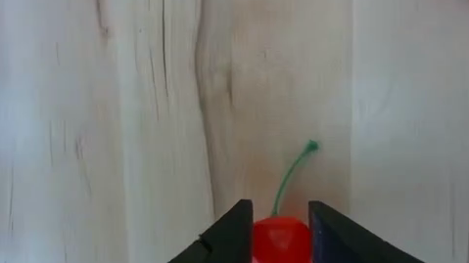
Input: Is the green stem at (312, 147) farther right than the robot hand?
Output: yes
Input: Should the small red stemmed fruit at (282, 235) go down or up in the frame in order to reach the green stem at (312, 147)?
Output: up
